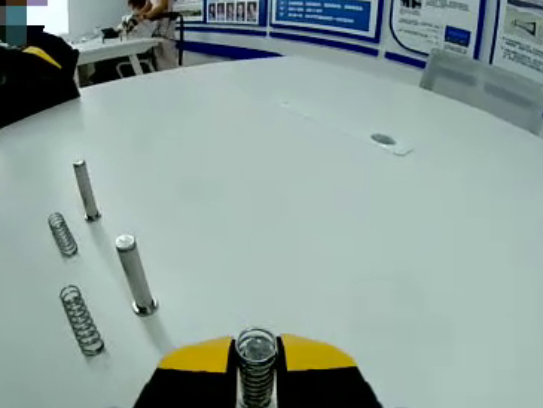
<question>Is point (113,67) nearer to the point the photo was taken from than point (442,192)? Return a boolean.</question>
<answer>False</answer>
<question>Where along the depth axis is point (180,131), counting from the camera, in centimeters? No need to be exact.</question>
<answer>43 centimeters</answer>
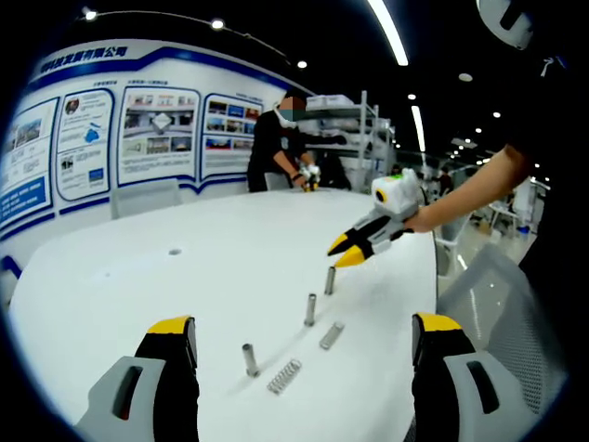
<question>Is point (311,269) nearer to the point the photo was taken from than point (269,318)? Return a boolean.</question>
<answer>False</answer>
<question>Where along the depth axis is point (147,209), counting from the camera, in centimeters? No need to be exact.</question>
<answer>82 centimeters</answer>
